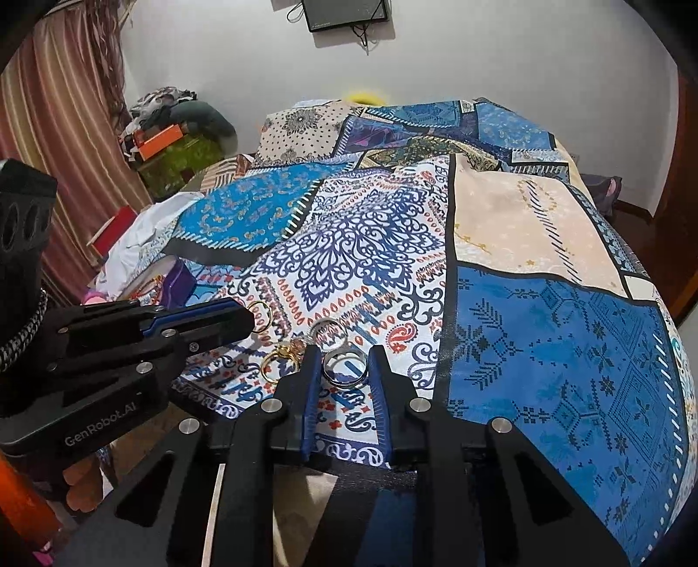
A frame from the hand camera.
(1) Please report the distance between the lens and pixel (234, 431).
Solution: 2.6 inches or so.
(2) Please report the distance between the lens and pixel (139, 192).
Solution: 54.2 inches or so.
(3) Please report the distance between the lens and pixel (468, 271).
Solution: 6.1 inches or so.
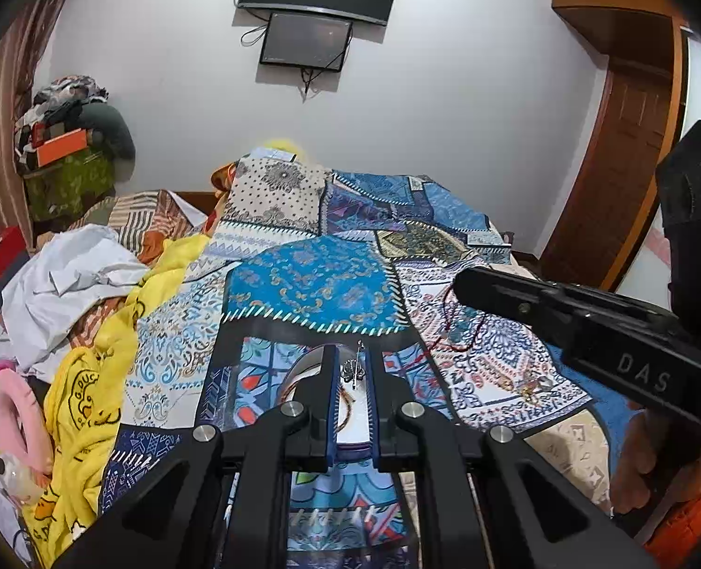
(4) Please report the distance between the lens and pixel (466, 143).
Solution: 58.4 inches or so.
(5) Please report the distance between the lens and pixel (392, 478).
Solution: 7.2 inches or so.
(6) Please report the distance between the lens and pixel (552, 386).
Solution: 9.6 inches or so.
